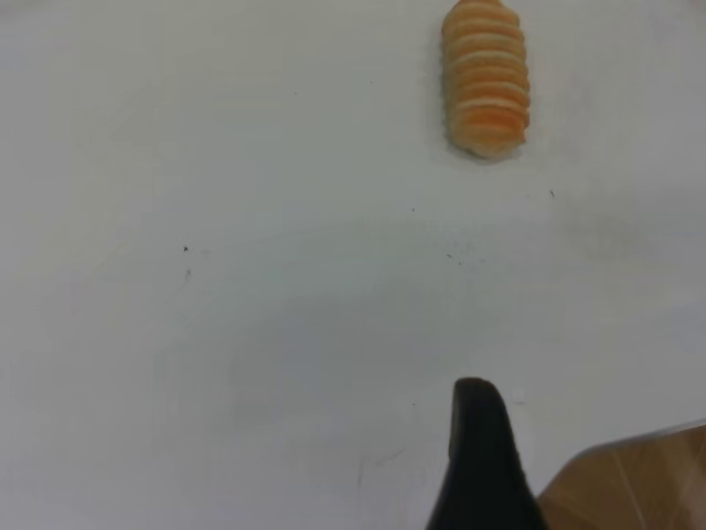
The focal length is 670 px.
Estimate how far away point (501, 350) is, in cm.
44.5
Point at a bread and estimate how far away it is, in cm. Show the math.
Position in the image: (487, 85)
Edge pixels: (443, 79), (527, 77)
Size in the image = sqrt((527 - 443)**2 + (79 - 77)**2) = 84 px
True size ~ 6.3 cm
Depth = focal length * true size / size in the image = 670 * 6.3 / 84 = 50.2 cm
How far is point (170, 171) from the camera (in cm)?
52.7
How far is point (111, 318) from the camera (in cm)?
47.2
